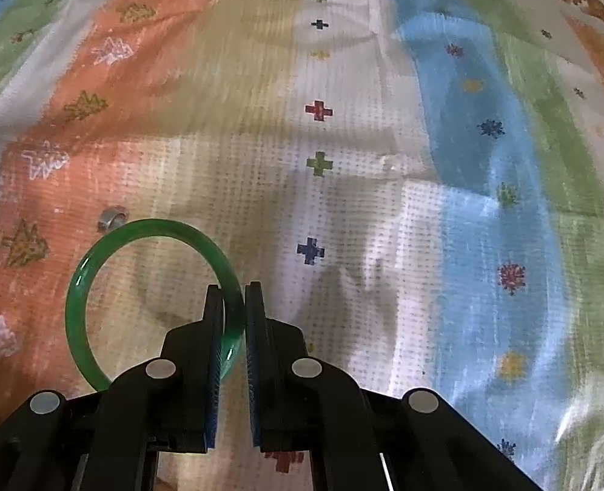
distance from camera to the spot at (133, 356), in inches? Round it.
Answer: ~7 in
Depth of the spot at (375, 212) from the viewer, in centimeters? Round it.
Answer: ~22 cm
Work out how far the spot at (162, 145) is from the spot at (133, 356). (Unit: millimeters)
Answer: ~134 mm
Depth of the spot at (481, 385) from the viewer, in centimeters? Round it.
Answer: ~20 cm
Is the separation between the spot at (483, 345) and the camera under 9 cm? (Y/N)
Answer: N
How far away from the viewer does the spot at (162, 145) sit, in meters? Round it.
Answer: ~0.22 m
